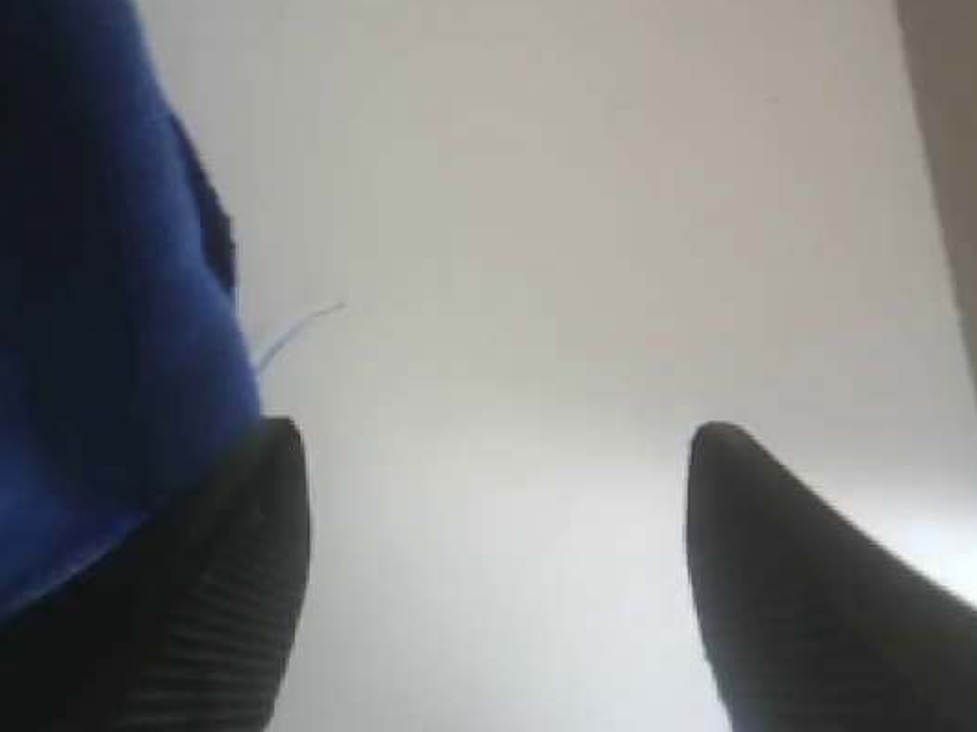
Q: Please report the left/right offset of the deep blue terry cloth towel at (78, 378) from the gripper.
A: With respect to the gripper tips, the lateral displacement of the deep blue terry cloth towel is 0.069 m to the left.
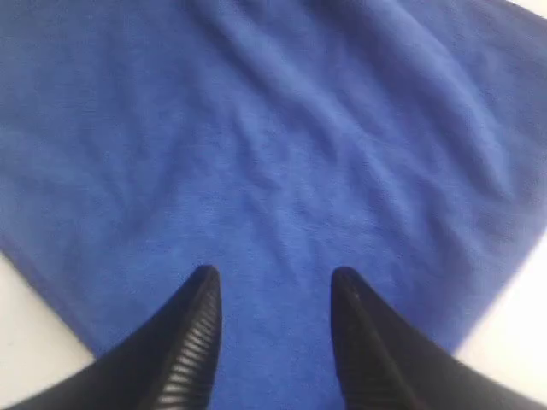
Q: Please report the left/right offset of the deep blue terry cloth towel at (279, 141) from the gripper.
A: With respect to the gripper tips, the lateral displacement of the deep blue terry cloth towel is 0.006 m to the right.
